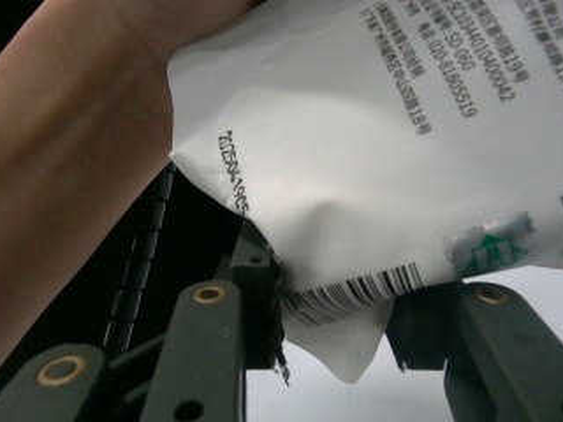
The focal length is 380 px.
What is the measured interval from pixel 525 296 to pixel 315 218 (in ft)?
0.65

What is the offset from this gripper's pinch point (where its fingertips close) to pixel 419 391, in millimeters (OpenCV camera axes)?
(63, 93, 95)

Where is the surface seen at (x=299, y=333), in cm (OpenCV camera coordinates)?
(0.5, 2.9, 9.2)

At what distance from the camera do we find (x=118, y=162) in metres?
0.16

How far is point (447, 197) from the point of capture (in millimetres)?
70

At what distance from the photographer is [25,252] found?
0.15 m

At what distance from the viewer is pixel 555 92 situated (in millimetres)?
66

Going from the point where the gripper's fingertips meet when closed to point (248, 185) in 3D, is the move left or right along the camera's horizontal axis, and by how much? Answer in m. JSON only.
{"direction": "left", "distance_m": 0.020}

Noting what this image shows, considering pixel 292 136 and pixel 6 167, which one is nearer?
pixel 292 136

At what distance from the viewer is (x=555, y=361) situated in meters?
0.05

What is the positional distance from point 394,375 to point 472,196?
0.625ft

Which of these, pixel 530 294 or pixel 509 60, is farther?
pixel 530 294

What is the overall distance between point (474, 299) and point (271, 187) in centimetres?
4.5

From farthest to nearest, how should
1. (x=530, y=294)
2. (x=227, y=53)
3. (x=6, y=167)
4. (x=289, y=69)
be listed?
(x=530, y=294), (x=6, y=167), (x=227, y=53), (x=289, y=69)

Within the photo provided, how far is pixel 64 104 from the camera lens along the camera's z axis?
13.9 cm

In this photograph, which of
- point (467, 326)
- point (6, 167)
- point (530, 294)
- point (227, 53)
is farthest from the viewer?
point (530, 294)

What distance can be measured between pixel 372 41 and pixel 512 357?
6.4 centimetres

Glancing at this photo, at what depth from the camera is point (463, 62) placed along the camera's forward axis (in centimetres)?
7.2

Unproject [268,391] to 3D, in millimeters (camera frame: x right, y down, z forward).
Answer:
(-10, 134, 283)

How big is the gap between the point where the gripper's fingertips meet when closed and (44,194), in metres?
0.11

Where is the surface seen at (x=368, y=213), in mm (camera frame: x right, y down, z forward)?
(17, 1, 74)

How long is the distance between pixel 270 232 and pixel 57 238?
11.8 cm

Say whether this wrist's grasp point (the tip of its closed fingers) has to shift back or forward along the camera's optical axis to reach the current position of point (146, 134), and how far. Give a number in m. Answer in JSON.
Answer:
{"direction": "forward", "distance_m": 0.043}

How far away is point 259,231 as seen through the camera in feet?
0.29

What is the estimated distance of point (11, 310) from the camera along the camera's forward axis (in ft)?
0.53
